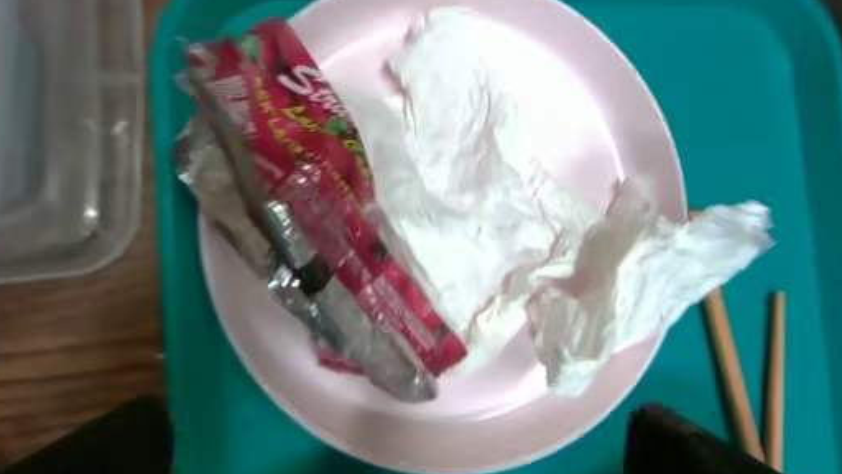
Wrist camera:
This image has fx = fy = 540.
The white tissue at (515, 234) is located 13.4 cm from the end effector's fingertips.
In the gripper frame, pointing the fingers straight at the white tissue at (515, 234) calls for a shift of 4.6 cm right and 2.3 cm down.
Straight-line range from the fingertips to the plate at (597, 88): 17.3 cm.
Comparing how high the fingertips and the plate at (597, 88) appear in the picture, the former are lower.
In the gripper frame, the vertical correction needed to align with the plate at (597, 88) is 3.1 cm up.
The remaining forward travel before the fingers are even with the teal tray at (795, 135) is 18.3 cm.
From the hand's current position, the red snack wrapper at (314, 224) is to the left.
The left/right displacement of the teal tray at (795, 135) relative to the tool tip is 19.2 cm right.
